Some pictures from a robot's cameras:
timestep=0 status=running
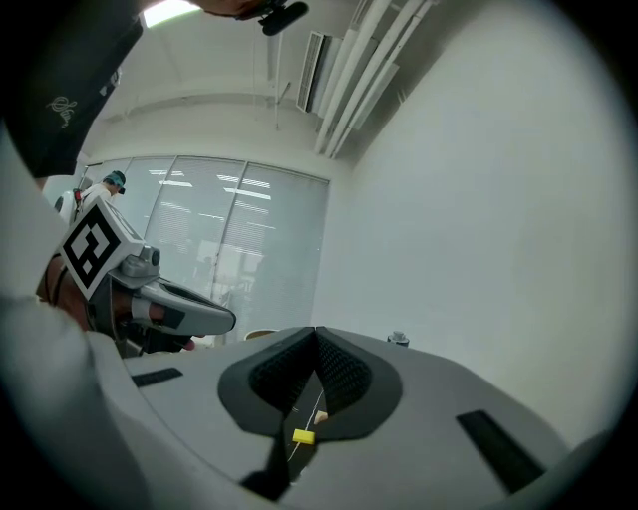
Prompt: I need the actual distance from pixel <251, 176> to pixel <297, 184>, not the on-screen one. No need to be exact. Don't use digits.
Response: fifty-seven centimetres

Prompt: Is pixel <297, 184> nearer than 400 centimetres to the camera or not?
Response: yes

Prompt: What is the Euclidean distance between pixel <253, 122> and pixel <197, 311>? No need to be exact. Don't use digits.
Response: two hundred sixty-one centimetres

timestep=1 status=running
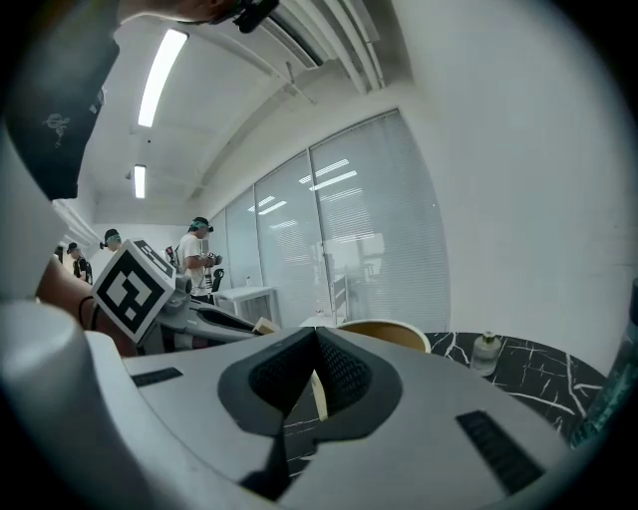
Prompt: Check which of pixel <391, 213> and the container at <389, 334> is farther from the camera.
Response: pixel <391, 213>

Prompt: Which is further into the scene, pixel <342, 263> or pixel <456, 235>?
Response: pixel <342, 263>

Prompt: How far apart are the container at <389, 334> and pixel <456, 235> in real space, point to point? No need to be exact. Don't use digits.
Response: one hundred thirteen centimetres

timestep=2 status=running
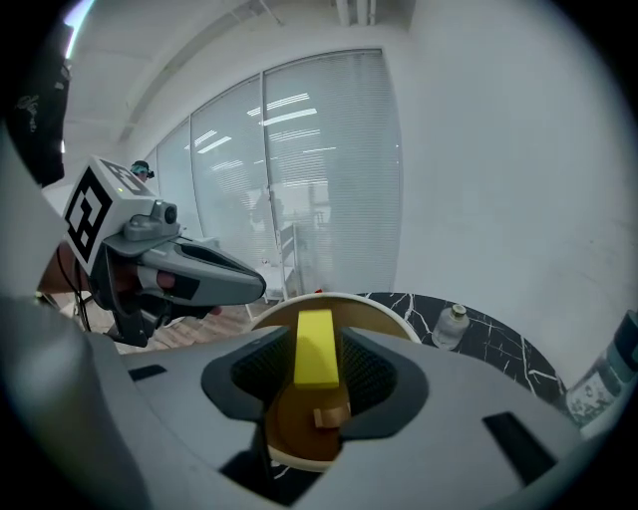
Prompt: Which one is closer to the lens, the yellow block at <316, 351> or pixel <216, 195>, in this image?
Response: the yellow block at <316, 351>

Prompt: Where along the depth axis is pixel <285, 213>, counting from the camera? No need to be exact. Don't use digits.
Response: one hundred thirty centimetres

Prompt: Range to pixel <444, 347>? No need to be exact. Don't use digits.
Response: twenty-four centimetres

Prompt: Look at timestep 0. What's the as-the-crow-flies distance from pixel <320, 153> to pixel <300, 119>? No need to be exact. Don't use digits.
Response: seventy-five centimetres

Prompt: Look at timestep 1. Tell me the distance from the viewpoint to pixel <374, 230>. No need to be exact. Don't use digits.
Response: one hundred twenty-eight centimetres

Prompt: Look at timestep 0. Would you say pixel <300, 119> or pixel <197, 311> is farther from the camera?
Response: pixel <300, 119>

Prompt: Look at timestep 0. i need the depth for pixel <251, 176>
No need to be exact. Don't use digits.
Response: one hundred sixty-two centimetres

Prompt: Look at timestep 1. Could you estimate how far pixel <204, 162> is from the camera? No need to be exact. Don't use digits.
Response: two hundred forty-two centimetres

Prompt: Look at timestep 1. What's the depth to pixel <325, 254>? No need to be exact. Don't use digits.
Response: one hundred fifty-six centimetres

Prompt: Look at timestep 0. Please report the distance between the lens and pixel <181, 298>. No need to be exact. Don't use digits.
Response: eleven centimetres

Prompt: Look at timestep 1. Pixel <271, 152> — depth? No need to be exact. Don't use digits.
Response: one hundred eighty-nine centimetres

